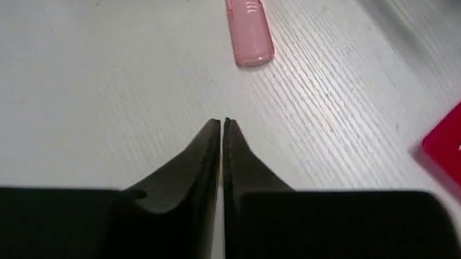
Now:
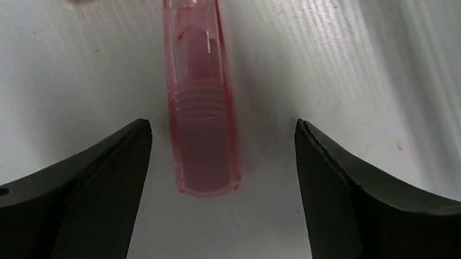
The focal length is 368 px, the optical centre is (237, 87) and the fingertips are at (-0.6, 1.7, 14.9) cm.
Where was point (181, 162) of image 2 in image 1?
[237, 41]
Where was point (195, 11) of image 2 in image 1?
out of view
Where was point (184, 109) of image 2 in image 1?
[236, 10]
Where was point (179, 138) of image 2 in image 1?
[234, 27]
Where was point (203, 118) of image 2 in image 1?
[247, 14]
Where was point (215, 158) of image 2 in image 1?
[256, 35]
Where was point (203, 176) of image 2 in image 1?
[250, 47]
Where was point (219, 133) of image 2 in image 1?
[256, 21]
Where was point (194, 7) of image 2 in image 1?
out of view
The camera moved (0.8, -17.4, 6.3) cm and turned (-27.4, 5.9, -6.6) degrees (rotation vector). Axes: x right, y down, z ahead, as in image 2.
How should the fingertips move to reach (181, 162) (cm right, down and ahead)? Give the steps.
Match in image 1: (237, 41)
Lens distortion: small
Corrected for the turn = (237, 41) rotated by (27.4, -5.9, 6.6) degrees = (213, -169)
Shift in y = -169 - 162 = -331 px
Pixels from centre = -169 - 87 = -256 px
Depth = (focal length * move down - pixels from centre * move ahead) / shift = (368 * (-17.4) - (-256) * 6.3) / (-331) = (-6403.2 - (-1612.8)) / (-331) = -4790.4 / (-331) = 14.5 cm
Right of the camera = (x - centre x) * depth / focal length = (181 - 237) * 14.5 / 368 = -2.2 cm
Down from the camera = (y - centre y) * depth / focal length = (162 - 87) * 14.5 / 368 = 3.0 cm
From the fingertips = (right, down, depth) - fingertips = (-2.2, 3.0, 14.5) - (-0.6, 1.7, 14.9) = (-1.6, 1.3, -0.4) cm
Between the fingers? yes
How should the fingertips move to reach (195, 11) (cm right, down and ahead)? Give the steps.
Match in image 1: out of view, so can't triangulate
Estimated depth ~ 13.4 cm
Right of the camera = (x - centre x) * depth / focal length = (195 - 237) * 13.4 / 368 = -1.5 cm
Down from the camera = (y - centre y) * depth / focal length = (11 - 87) * 13.4 / 368 = -2.8 cm
From the fingertips = (right, down, depth) - fingertips = (-1.5, -2.8, 13.4) - (-0.6, 1.7, 14.9) = (-0.9, -4.5, -1.5) cm
Between the fingers? no
